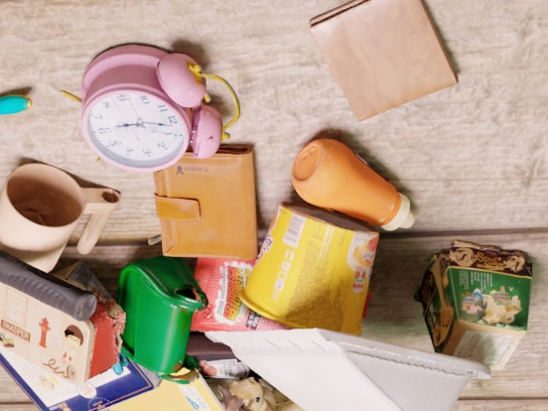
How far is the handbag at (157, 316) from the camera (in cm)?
104.3
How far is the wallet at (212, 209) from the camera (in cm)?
96.2
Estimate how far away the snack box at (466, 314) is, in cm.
103.0
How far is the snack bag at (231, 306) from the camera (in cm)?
106.8
